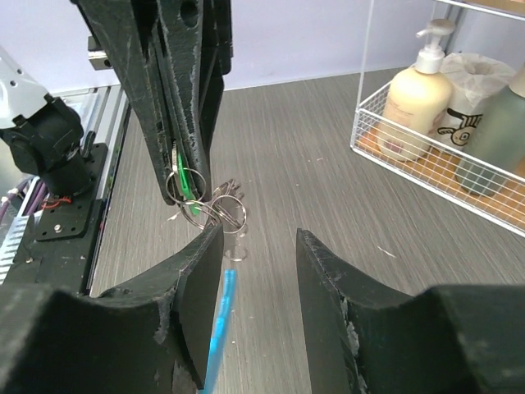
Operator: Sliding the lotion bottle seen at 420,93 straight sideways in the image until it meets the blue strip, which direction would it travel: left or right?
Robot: left
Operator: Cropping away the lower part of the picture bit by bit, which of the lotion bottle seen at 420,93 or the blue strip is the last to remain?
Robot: the lotion bottle
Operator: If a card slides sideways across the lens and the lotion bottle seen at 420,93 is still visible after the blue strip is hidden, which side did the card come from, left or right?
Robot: left
